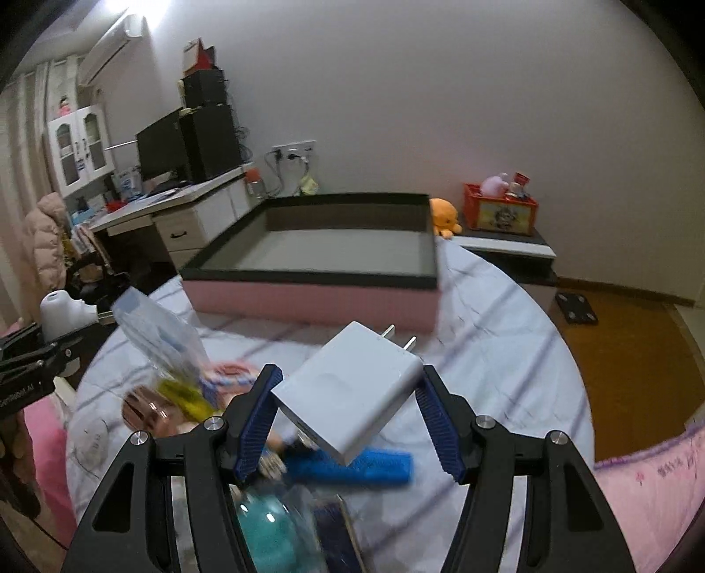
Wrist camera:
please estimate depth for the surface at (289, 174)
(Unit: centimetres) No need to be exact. 129 centimetres
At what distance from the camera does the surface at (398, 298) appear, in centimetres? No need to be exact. 22 centimetres
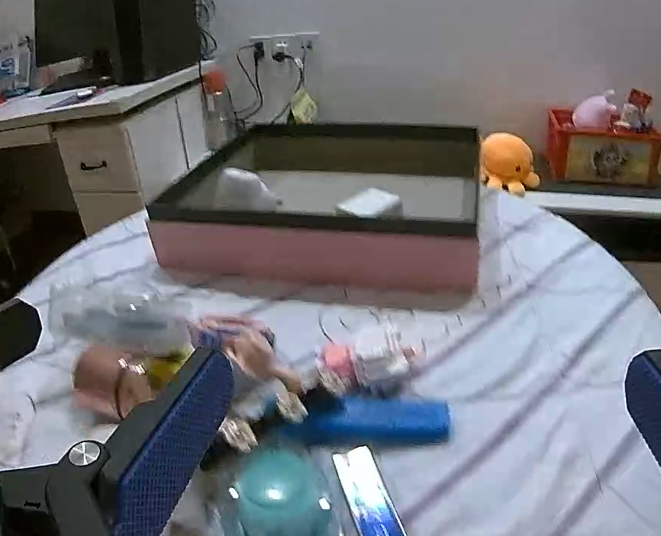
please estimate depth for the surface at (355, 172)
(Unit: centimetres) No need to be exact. 54 centimetres
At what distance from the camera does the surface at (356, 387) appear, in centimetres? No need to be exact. 27 centimetres
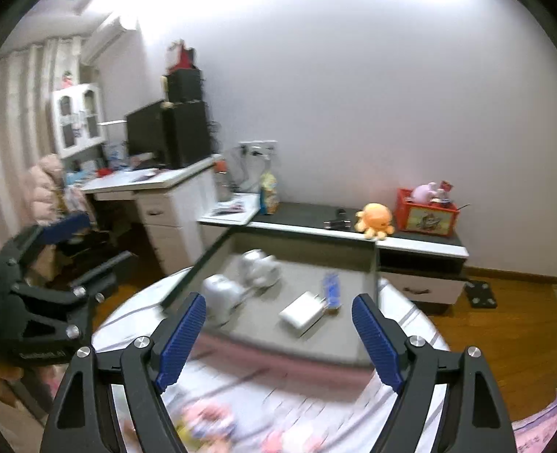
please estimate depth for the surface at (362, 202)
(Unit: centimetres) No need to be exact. 126 centimetres
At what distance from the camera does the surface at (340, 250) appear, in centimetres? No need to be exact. 38 centimetres
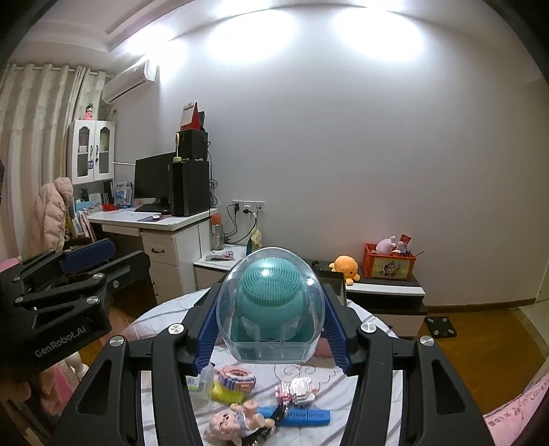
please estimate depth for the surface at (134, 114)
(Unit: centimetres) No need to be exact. 161 centimetres
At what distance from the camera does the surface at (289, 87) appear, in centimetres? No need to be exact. 120 centimetres
